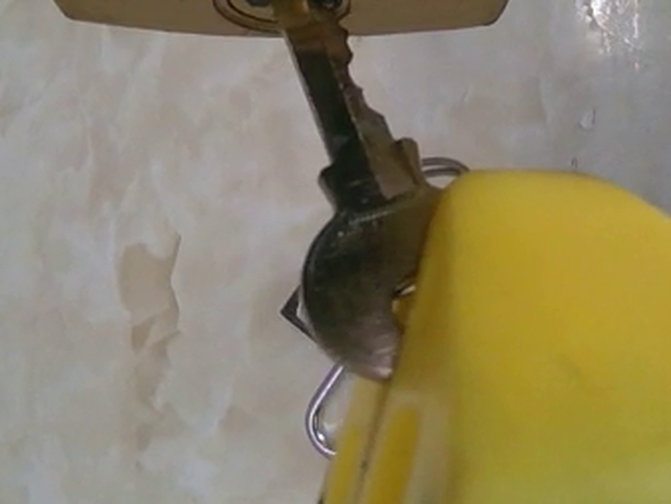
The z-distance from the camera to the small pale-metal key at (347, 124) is 3 inches.
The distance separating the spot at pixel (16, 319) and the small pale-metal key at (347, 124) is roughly 11 inches.
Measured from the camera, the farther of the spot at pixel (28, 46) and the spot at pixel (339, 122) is the spot at pixel (28, 46).
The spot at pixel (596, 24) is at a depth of 10 inches.
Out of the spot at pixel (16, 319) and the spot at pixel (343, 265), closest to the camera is the spot at pixel (343, 265).
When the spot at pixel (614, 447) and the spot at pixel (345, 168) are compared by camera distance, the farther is the spot at pixel (345, 168).
